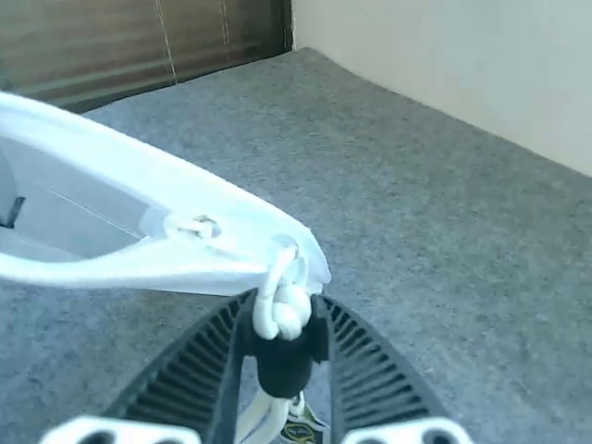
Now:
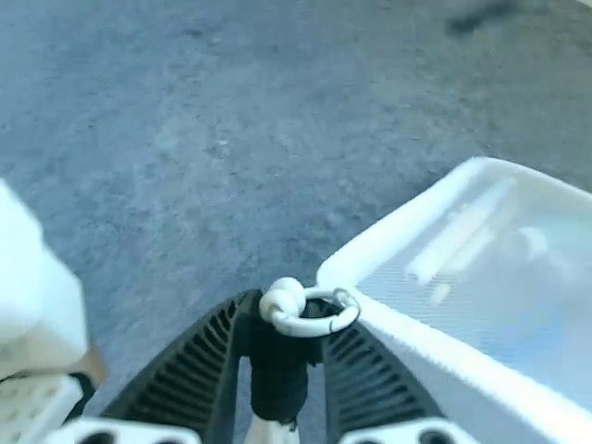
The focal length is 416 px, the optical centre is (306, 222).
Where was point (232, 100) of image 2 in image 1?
hidden
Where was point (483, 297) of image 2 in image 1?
out of view
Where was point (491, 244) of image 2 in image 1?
out of view
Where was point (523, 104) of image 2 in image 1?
[558, 320]
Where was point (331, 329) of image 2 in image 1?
moved
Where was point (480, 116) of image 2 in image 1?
[511, 341]
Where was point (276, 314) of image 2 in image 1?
moved
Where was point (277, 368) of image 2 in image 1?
moved
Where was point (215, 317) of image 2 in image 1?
on the gripper
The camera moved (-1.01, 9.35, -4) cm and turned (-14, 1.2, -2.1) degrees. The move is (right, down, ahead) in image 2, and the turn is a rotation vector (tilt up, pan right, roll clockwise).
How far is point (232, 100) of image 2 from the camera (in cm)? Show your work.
Match in image 1: hidden, so can't triangulate
Depth ~ 31.9 cm
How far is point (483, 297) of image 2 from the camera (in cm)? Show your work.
Match in image 1: out of view, so can't triangulate
Depth ~ 23.1 cm
